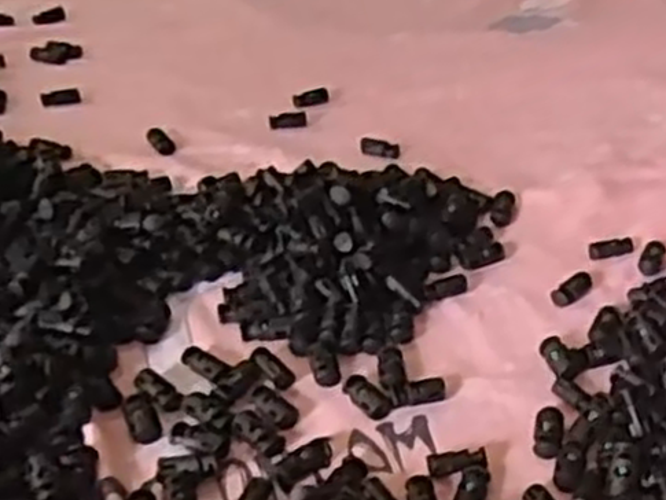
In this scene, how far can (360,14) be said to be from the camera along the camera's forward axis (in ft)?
2.997

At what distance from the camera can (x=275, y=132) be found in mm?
729

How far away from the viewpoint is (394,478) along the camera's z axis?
0.448m

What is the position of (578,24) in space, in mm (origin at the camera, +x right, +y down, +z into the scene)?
(226, -204, 890)

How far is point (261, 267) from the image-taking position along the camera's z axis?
58.4 centimetres

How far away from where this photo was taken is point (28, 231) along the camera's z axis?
0.611 metres

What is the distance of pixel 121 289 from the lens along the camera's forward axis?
0.568 metres

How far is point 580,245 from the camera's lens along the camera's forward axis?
23.66 inches

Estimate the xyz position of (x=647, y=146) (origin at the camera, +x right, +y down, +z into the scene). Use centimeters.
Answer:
(23.0, -7.6, 70.1)

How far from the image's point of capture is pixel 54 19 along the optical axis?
904mm

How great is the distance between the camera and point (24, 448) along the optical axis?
1.531 feet
